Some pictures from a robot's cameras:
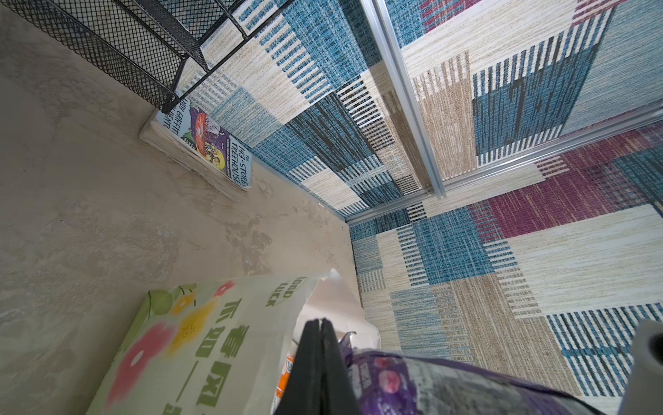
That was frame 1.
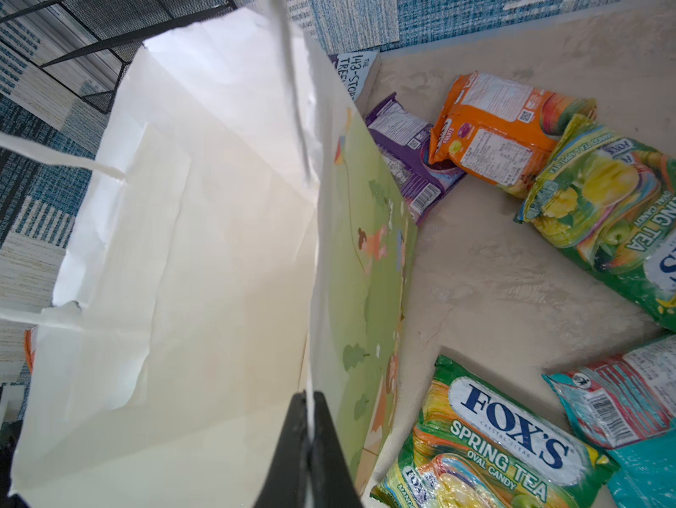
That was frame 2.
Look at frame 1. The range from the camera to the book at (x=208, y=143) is 45 centimetres.
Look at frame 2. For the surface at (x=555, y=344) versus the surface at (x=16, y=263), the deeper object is the surface at (x=16, y=263).
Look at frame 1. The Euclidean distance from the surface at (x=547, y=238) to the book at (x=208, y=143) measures 92 centimetres.
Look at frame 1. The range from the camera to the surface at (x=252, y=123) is 55 centimetres.
